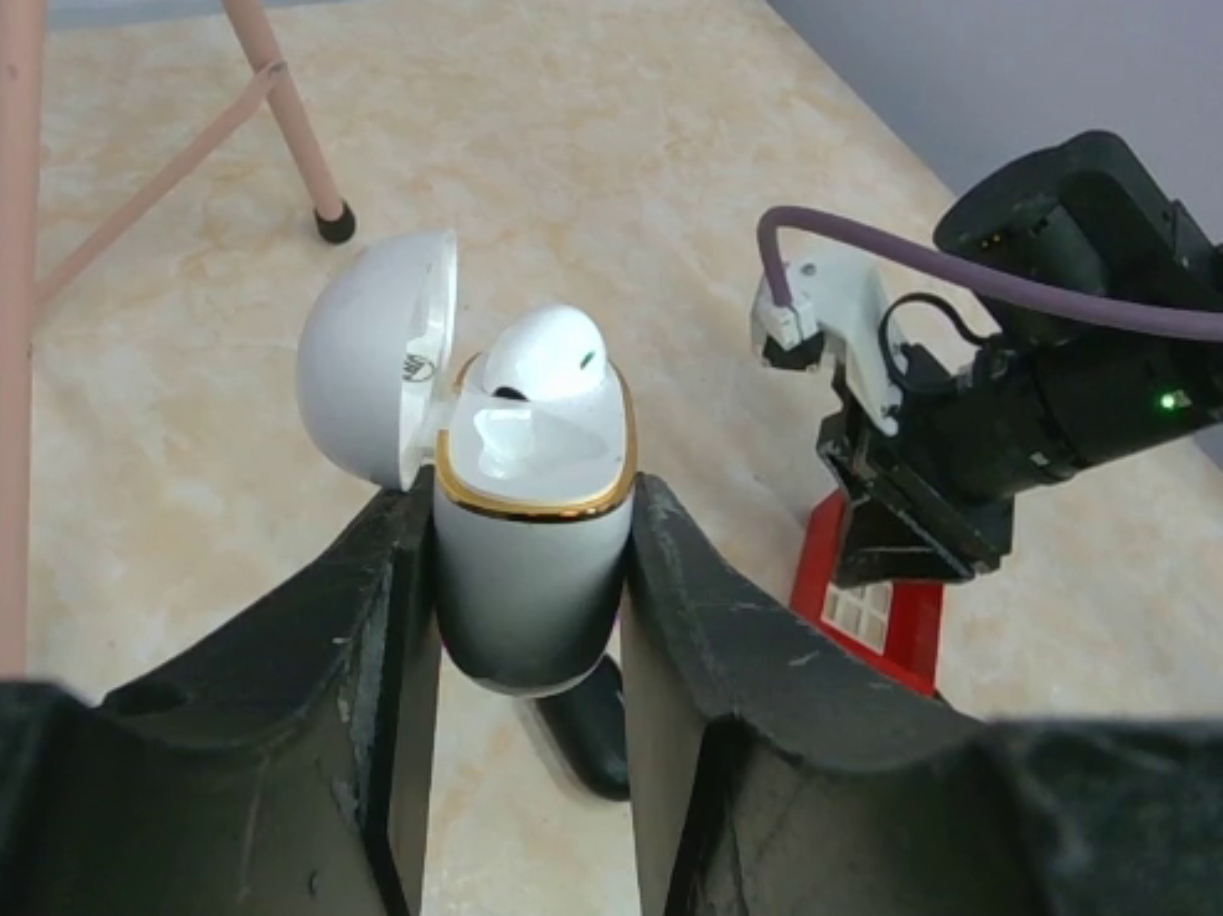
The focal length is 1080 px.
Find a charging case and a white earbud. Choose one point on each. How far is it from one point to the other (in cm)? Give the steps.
Charging case: pixel (534, 460), depth ≈ 11.2 cm
White earbud: pixel (549, 363), depth ≈ 11.7 cm
Difference across the image ≈ 1.0 cm
Depth difference = 11.7 − 11.2 = 0.5 cm
Distance = √(difference across the image² + depth difference²) = √(1.0² + 0.5²) = 1.1 cm
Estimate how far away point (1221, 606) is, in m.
0.662
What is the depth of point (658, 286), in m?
0.643
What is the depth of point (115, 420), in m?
0.457
